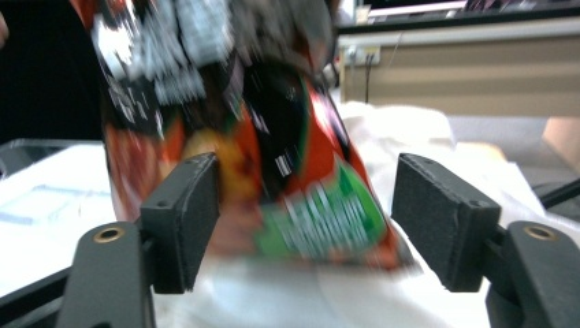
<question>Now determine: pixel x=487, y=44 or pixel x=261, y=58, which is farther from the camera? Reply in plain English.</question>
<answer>Between pixel x=487, y=44 and pixel x=261, y=58, the more distant from the lens is pixel x=487, y=44.</answer>
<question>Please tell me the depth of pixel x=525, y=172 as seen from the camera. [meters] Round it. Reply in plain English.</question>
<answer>The distance from the camera to pixel x=525, y=172 is 1.6 m.</answer>
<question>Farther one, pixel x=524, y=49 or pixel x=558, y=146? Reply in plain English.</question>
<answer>Measured from the camera, the farther of pixel x=524, y=49 and pixel x=558, y=146 is pixel x=558, y=146.</answer>
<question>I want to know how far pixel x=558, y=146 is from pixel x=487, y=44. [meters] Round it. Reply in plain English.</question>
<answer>Measured in 3D, the distance from pixel x=558, y=146 to pixel x=487, y=44 is 0.9 m.</answer>
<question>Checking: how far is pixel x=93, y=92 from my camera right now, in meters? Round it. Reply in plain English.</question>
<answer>The camera sees pixel x=93, y=92 at a depth of 1.4 m.</answer>
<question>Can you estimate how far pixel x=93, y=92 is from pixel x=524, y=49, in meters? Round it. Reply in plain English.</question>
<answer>The estimated distance from pixel x=93, y=92 to pixel x=524, y=49 is 1.9 m.</answer>
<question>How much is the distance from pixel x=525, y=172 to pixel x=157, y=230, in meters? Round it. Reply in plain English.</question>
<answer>The segment joining pixel x=525, y=172 and pixel x=157, y=230 has a length of 2.0 m.</answer>
